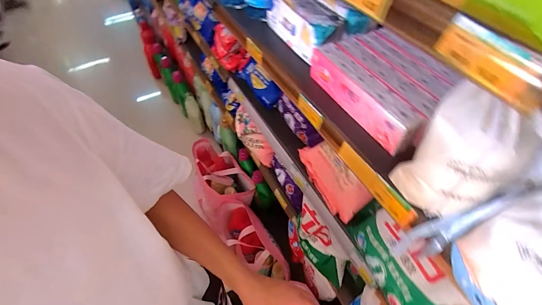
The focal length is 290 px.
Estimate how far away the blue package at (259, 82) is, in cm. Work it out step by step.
Edge pixels: (243, 66), (277, 103)
Physical span ≈ 18.0 cm
Apparent span = sqrt((277 - 243)^2 + (103 - 66)^2) = 50 px
Depth = focal length * physical span / apparent span = 290 * 18.0 / 50 = 104.4 cm
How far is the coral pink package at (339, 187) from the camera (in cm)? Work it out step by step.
Edge pixels: (303, 148), (358, 211)
Physical span ≈ 22.6 cm
Apparent span = sqrt((358 - 303)^2 + (211 - 148)^2) = 84 px
Depth = focal length * physical span / apparent span = 290 * 22.6 / 84 = 78.0 cm
